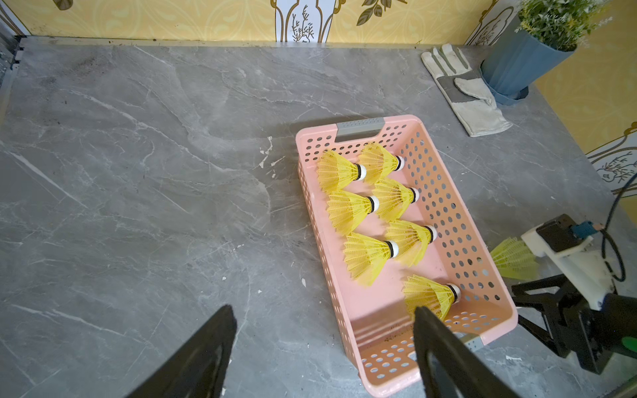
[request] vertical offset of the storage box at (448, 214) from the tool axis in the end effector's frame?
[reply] down 9.0 centimeters
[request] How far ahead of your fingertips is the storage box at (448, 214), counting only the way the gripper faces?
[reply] roughly 22.3 centimeters
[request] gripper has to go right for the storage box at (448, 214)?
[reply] yes
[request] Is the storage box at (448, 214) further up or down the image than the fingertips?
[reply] up
